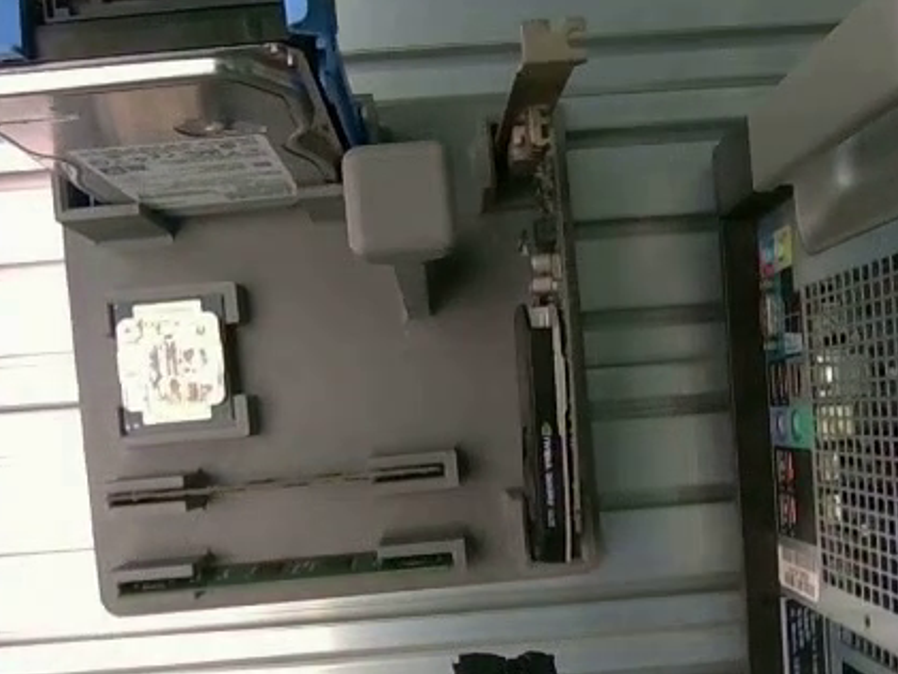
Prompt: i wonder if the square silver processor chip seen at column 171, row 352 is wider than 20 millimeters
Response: Yes

